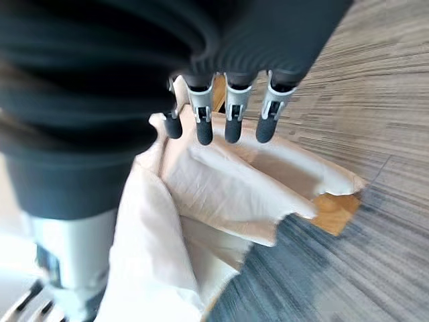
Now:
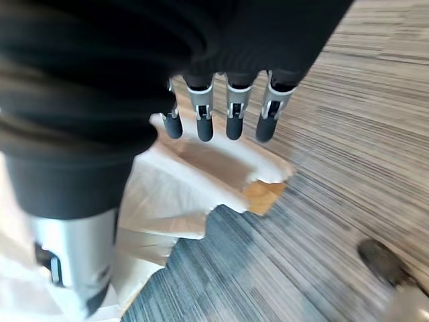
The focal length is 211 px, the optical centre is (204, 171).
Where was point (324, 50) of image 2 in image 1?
[384, 73]
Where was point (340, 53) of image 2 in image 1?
[401, 73]
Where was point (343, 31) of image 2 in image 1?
[401, 54]
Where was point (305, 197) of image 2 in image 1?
[385, 213]
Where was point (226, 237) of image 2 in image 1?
[297, 259]
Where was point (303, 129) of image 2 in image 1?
[373, 147]
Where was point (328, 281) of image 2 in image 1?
[424, 303]
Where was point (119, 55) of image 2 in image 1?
on the gripper
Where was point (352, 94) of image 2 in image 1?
[422, 107]
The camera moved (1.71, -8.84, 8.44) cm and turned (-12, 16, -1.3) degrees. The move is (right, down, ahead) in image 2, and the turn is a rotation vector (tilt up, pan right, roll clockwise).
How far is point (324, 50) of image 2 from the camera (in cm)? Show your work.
In image 1: (384, 73)
Lens distortion: small
With the camera's turn undone = (384, 73) rotated by (12, -16, 1.3) degrees = (316, 41)
Disparity in y = 41 - 50 = -9 px, too small to triangulate
Depth ≈ 76.0 cm
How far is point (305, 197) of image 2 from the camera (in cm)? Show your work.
In image 1: (385, 213)
Lens distortion: small
With the camera's turn undone = (385, 213) rotated by (12, -16, 1.3) degrees = (298, 168)
Disparity in y = 168 - 197 = -29 px
Pixels from centre = 168 - 171 = -3 px
Depth = (focal length × move down - pixels from centre × move ahead) / disparity = (211 × (-8.84) - (-3) × 8.44) / (-29) = (-1865.24 - (-25.32)) / (-29) = -1839.92 / (-29) = 63.4 cm
